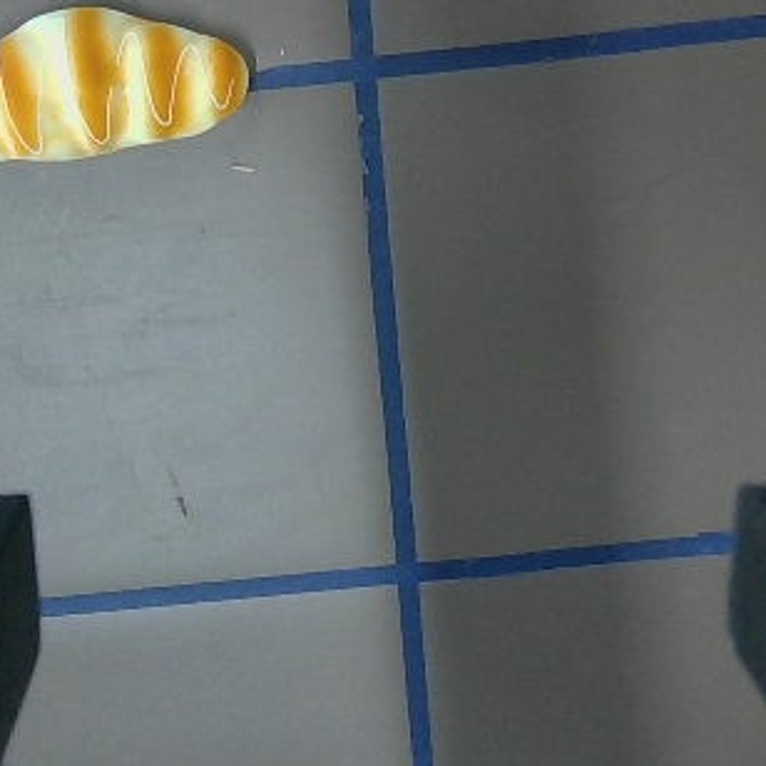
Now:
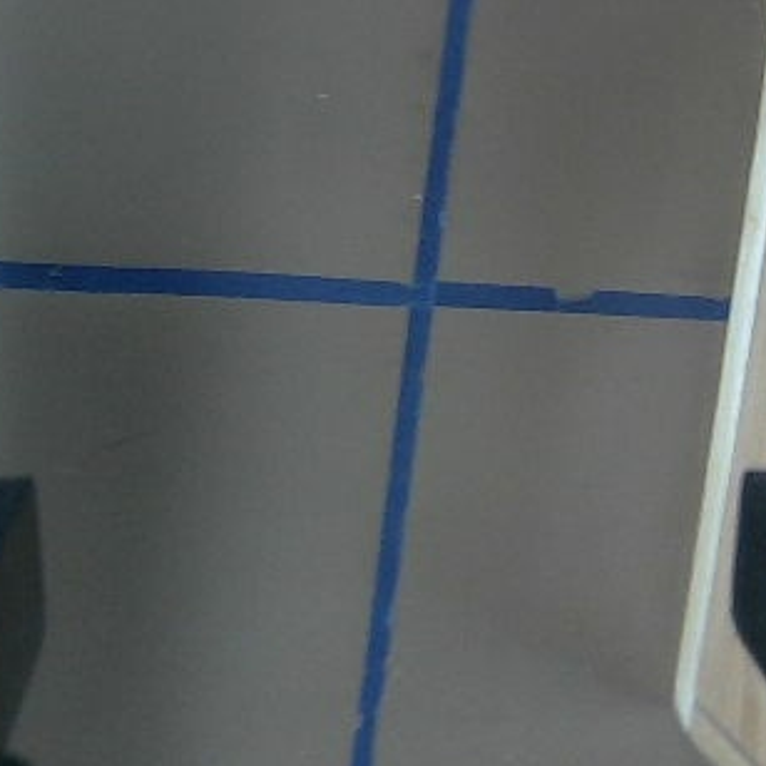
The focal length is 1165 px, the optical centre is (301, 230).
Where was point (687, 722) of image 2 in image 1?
out of view
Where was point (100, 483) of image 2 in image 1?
[653, 215]
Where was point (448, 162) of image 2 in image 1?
out of view
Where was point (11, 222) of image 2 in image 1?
[553, 4]
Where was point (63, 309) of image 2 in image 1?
[605, 71]
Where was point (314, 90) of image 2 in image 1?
out of view
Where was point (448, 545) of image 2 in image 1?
out of view
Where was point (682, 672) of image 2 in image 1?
out of view
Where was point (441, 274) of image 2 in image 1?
out of view
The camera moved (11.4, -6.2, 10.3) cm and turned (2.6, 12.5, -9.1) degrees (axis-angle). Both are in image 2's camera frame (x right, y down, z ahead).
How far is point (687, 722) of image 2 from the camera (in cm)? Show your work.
Match in image 1: out of view, so can't triangulate
Depth: about 48.4 cm
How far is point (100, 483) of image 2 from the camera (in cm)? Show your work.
Match in image 1: (653, 215)
Lens distortion: small
Without the rotation = (653, 215) rotated by (-2.6, -12.5, 9.1) degrees = (384, 301)
Shift in x = 384 - 100 = 284 px
Pixels from centre = 384 - 301 = 83 px
Depth = (focal length * move right - pixels from centre * move ahead) / shift = (1165 * 11.4 - 83 * 10.3) / 284 = (13281 - 854.9) / 284 = 12426.1 / 284 = 43.8 cm
